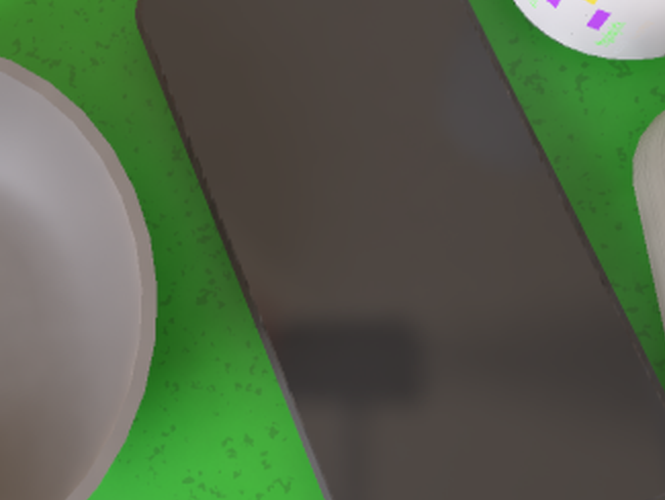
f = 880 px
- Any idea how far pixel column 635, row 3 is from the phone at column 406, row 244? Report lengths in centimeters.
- Best guess: 6.2 cm.
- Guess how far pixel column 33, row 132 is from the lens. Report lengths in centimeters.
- Pixel column 33, row 132 sits about 18.7 cm away.
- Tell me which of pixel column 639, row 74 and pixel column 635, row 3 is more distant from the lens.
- I'd go with pixel column 639, row 74.
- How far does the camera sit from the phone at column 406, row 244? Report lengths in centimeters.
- I'd say 19.4 cm.
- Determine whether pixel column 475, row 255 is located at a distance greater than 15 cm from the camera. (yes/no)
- yes
